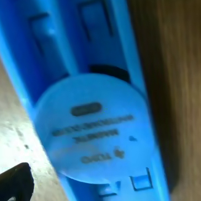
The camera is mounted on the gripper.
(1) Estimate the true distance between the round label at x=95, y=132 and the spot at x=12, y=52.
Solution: 4.6 cm.
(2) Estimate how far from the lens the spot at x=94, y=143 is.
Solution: 8.8 cm.
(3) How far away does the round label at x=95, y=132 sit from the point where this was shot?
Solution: 8.6 cm.
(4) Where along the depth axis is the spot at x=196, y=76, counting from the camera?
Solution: 9.8 cm.
